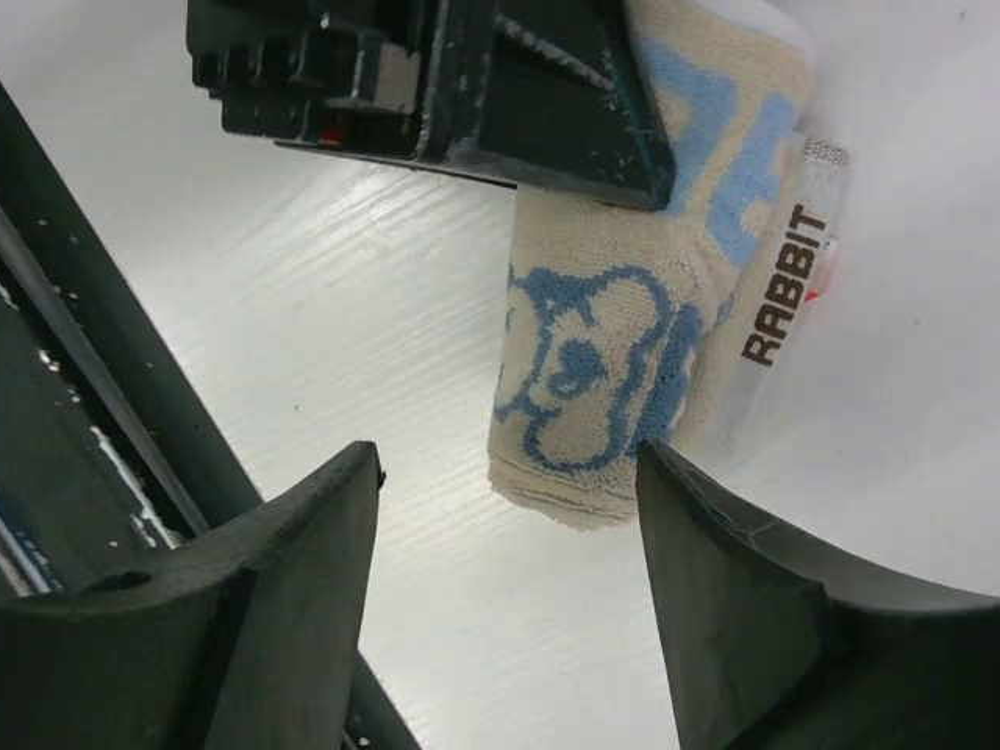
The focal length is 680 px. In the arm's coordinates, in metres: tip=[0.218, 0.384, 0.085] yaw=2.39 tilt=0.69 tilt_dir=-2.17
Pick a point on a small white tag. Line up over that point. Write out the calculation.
Small white tag: at (788, 282)
Spot straight below the gripper: (519, 422)
Offset right in the image ≈ 0.073 m
Offset up in the image ≈ 0.034 m
Image right, in the arm's axes = (cos(yaw), sin(yaw)) = (cos(2.39), sin(2.39)) = (-0.731, 0.683)
Image up, in the arm's axes = (-sin(yaw), cos(yaw)) = (-0.683, -0.731)
Move = offset right × image right + offset up × image up = 0.073 × (-0.731, 0.683) + 0.034 × (-0.683, -0.731) = (-0.077, 0.025) m
New position = tip + move = (0.218, 0.384) + (-0.077, 0.025) = (0.141, 0.409) m
Distance to move = √((-0.077)² + 0.025²) = 0.081 m
Lined up before moving (within 0.02 m)? 0.081 ≥ 0.02, so no
